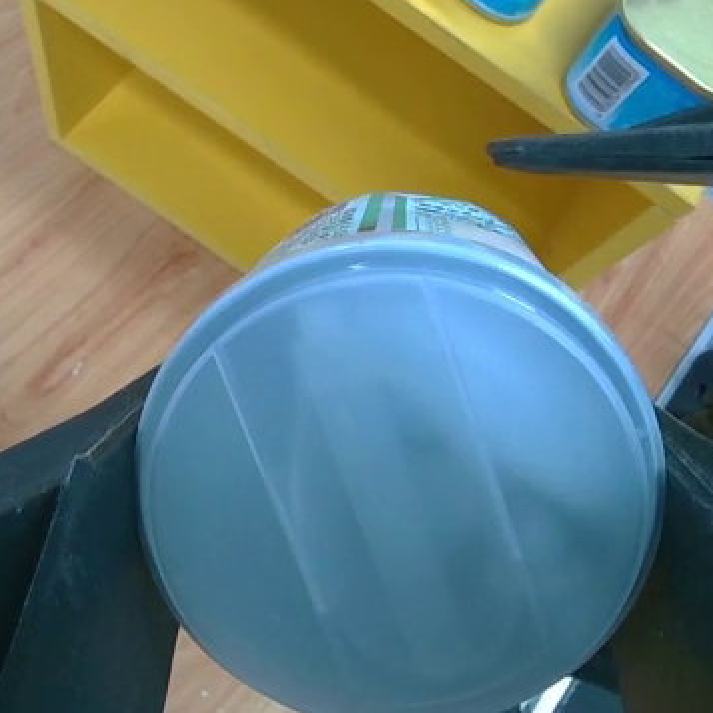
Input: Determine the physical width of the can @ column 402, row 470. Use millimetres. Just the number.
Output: 66
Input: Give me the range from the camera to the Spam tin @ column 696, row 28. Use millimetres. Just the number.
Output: 265
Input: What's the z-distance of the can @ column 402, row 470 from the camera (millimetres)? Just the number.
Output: 93
